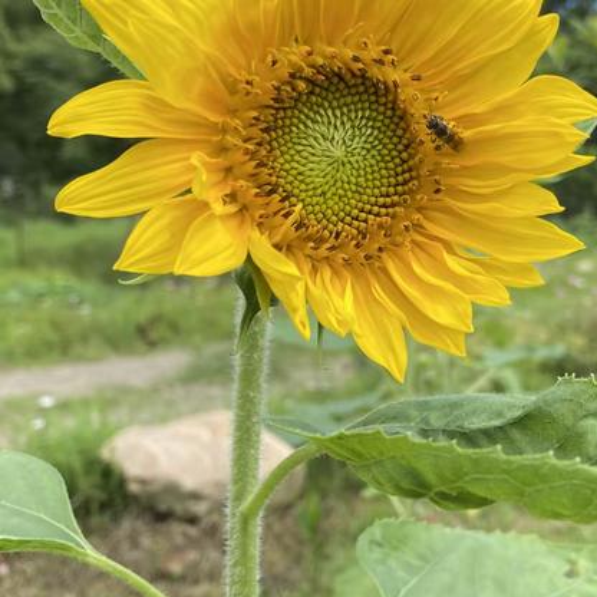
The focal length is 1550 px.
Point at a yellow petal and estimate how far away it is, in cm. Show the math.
Pixel: (127, 115)
Edge pixels: (56, 111), (217, 125)
Apparent size = √((217 − 56)² + (125 − 111)²) = 162 px
True size ≈ 4.0 cm
Depth = focal length × true size ÷ apparent size = 1550 × 4.0 ÷ 162 = 38.3 cm
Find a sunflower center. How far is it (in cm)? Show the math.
Pixel: (340, 154)
Edge pixels: (309, 79), (370, 230)
Apparent size = √((370 − 309)² + (230 − 79)²) = 163 px
True size ≈ 4.5 cm
Depth = focal length × true size ÷ apparent size = 1550 × 4.5 ÷ 163 = 42.8 cm
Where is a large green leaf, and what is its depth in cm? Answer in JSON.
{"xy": [492, 584], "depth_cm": 53.0}
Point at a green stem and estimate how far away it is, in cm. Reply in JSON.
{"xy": [240, 520], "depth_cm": 44.8}
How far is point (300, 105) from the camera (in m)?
0.42
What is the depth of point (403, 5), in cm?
41.6
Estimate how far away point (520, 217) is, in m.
0.41
